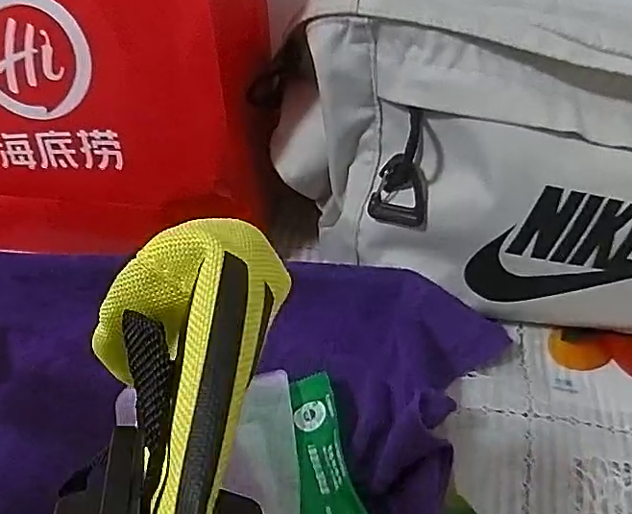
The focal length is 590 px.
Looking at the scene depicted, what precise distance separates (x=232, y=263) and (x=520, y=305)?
279 mm

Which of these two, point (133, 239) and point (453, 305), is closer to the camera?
point (453, 305)

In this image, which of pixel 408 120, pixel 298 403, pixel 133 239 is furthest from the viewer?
pixel 133 239

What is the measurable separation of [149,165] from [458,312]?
0.195 m

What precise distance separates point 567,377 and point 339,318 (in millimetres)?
143

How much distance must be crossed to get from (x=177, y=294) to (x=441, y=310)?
0.765 ft

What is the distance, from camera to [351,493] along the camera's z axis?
0.790 feet

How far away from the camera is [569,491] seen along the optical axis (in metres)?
0.267

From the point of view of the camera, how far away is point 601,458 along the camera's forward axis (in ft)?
0.923

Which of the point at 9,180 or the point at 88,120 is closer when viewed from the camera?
the point at 88,120

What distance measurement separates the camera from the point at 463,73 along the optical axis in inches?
11.45

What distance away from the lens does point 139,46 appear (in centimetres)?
29.2

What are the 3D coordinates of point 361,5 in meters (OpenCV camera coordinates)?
(0.029, -0.129, 0.288)

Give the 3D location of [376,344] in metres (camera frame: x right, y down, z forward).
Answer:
(0.033, 0.046, 0.314)

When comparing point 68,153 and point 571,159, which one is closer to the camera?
point 571,159

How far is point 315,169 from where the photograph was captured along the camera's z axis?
35.5cm

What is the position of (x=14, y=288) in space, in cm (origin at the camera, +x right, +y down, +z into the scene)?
(-18.9, 1.9, 33.8)

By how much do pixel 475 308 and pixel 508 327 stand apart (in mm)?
33

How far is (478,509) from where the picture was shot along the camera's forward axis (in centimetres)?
26.0

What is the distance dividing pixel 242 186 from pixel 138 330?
26.5cm

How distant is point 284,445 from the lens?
267mm

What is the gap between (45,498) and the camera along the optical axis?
246 millimetres

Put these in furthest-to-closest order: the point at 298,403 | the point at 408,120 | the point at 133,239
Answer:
the point at 133,239
the point at 408,120
the point at 298,403
